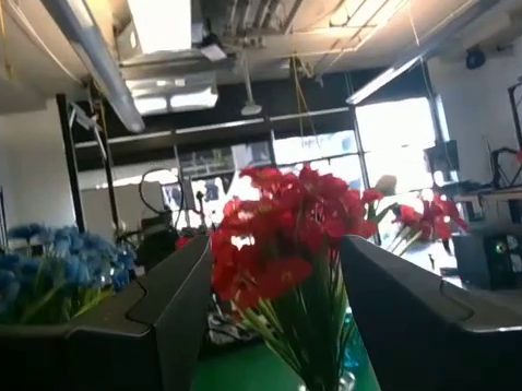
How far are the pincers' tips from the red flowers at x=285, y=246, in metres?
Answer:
roughly 0.153 m
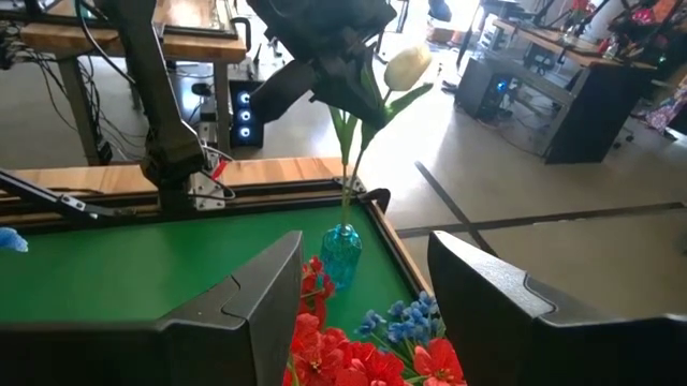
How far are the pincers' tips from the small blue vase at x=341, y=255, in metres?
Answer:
roughly 0.435 m
